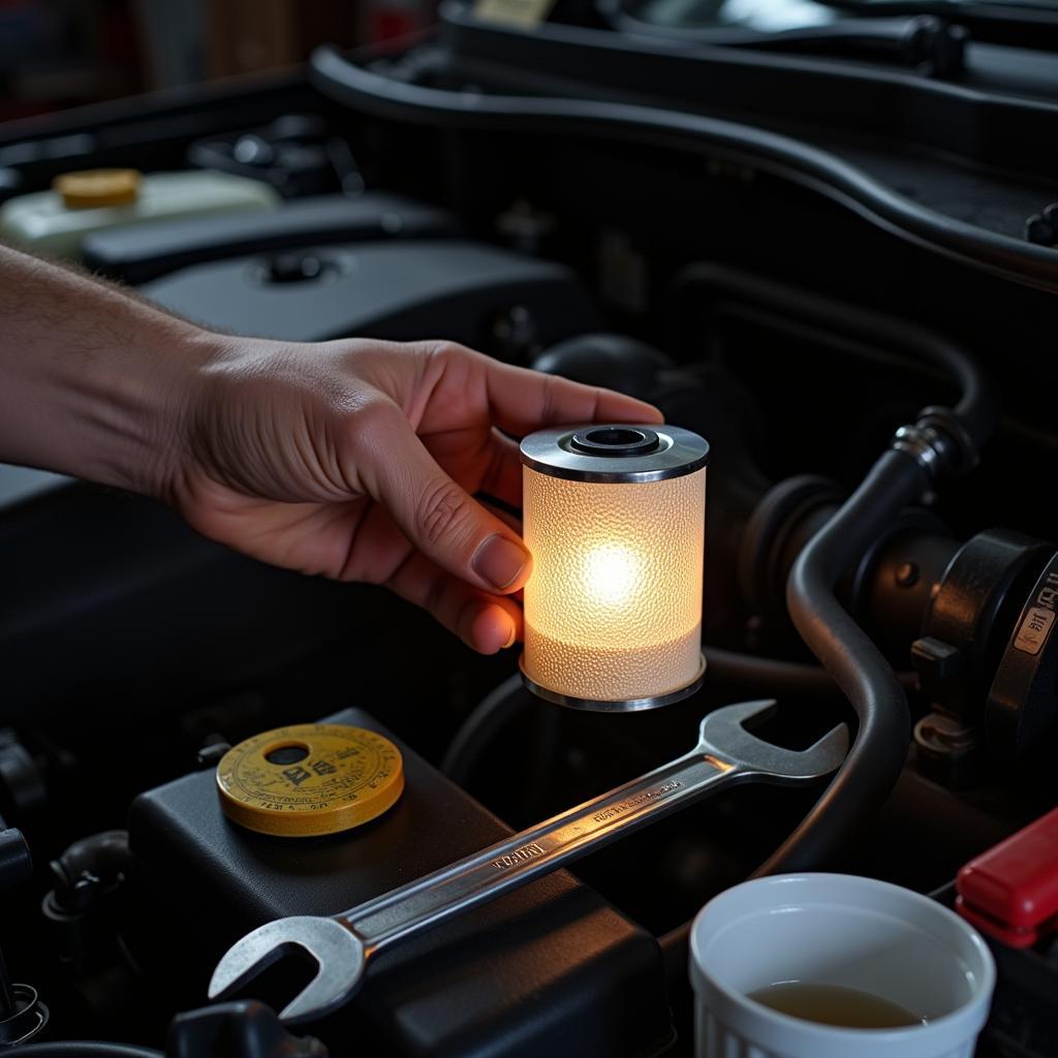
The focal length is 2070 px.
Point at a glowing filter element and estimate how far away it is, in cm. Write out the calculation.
Position in the image: (615, 564)
Endpoints: (611, 708), (617, 427)
Size in the image = sqrt((617 - 611)^2 + (708 - 427)^2) = 281 px
Actual size: about 9.3 cm
Distance = focal length * actual size / size in the image = 2070 * 9.3 / 281 = 68.5 cm
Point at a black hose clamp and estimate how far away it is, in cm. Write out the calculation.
Position in the image: (937, 442)
Endpoints: (900, 427), (976, 463)
Size in the image = sqrt((976 - 900)^2 + (463 - 427)^2) = 84 px
Actual size: about 3.1 cm
Distance = focal length * actual size / size in the image = 2070 * 3.1 / 84 = 76.4 cm
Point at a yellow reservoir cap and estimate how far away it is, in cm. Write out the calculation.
Position in the image: (310, 779)
Endpoints: (217, 787), (403, 770)
Size in the image = sqrt((403 - 217)^2 + (787 - 770)^2) = 187 px
Actual size: about 6.2 cm
Distance = focal length * actual size / size in the image = 2070 * 6.2 / 187 = 68.6 cm
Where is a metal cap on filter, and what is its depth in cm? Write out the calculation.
Position in the image: (615, 453)
Endpoints: (522, 453), (708, 453)
Size in the image = 708 - 522 = 186 px
Actual size: about 6.1 cm
Distance = focal length * actual size / size in the image = 2070 * 6.1 / 186 = 67.9 cm
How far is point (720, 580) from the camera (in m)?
0.84
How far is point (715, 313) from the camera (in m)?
1.00
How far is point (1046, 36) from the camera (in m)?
0.92
